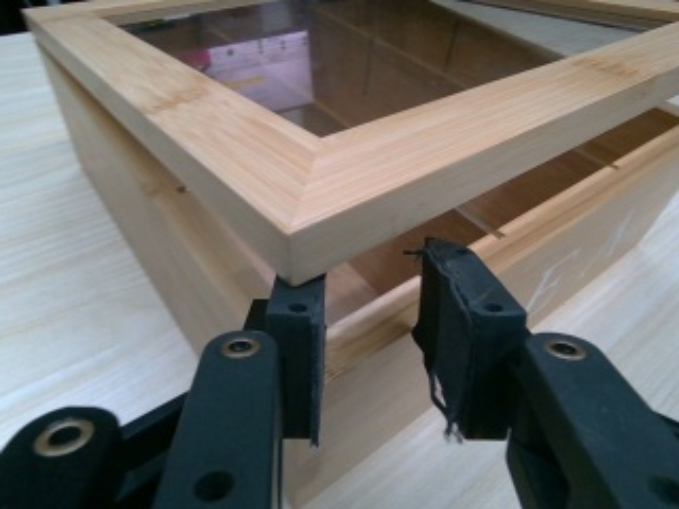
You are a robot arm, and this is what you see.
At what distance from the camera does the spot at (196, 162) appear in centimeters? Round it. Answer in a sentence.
The spot at (196, 162) sits 9 cm from the camera.
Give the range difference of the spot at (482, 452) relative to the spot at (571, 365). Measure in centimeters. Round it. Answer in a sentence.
From the camera, the spot at (482, 452) is more distant than the spot at (571, 365) by 10 cm.
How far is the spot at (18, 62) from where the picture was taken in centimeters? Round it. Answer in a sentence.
Seen from the camera, the spot at (18, 62) lies at a depth of 37 cm.
